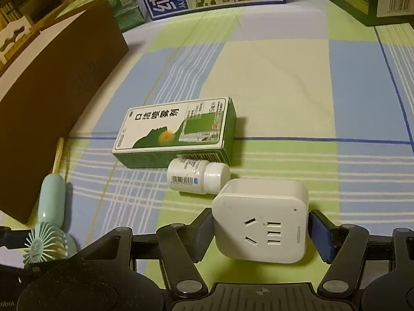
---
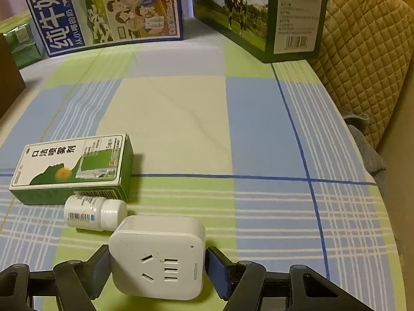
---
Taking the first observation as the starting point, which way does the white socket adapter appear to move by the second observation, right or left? left
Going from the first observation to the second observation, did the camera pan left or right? right
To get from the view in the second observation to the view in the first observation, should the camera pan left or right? left
